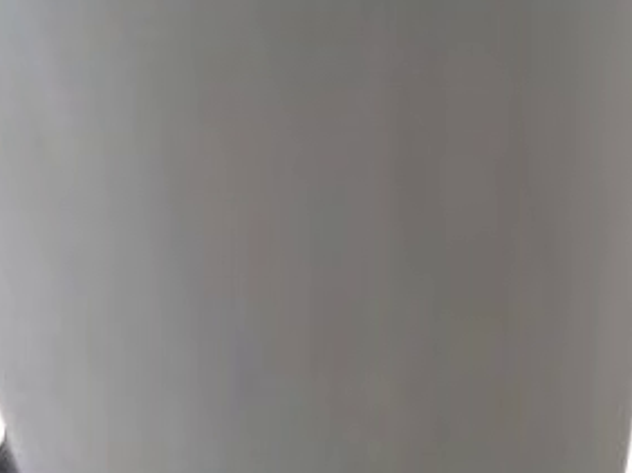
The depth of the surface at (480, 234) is 5 cm.
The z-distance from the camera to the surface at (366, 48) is 4 cm.
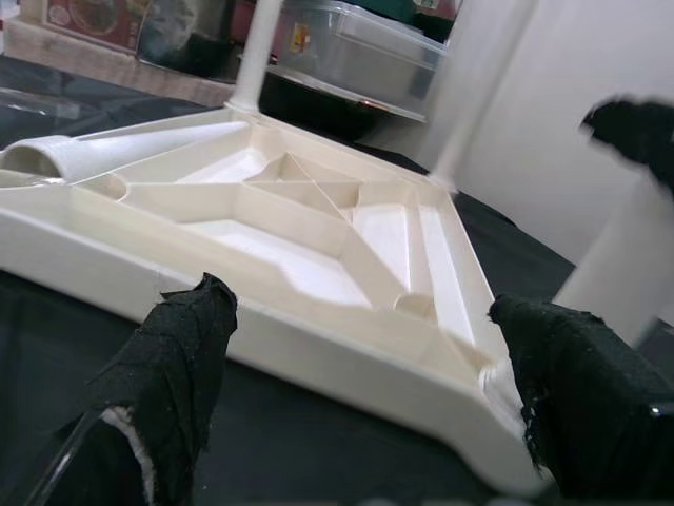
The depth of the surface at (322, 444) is 16 cm.
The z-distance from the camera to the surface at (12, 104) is 35 cm.
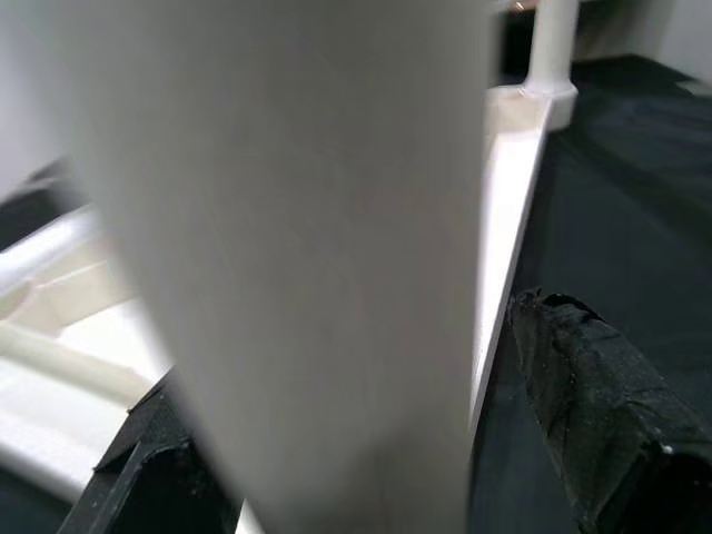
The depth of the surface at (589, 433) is 7 cm.
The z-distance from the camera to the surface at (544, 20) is 40 cm.
